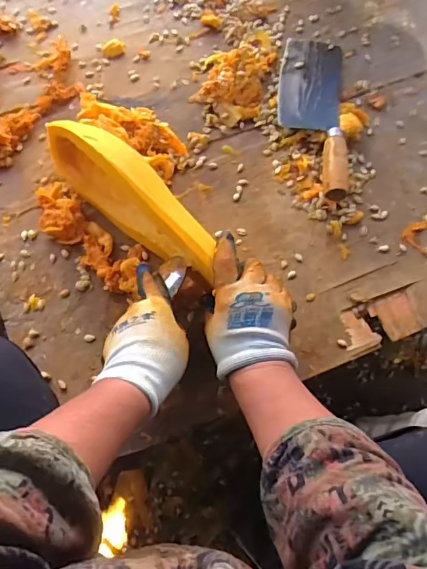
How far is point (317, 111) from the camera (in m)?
0.605
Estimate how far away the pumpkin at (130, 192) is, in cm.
53.2
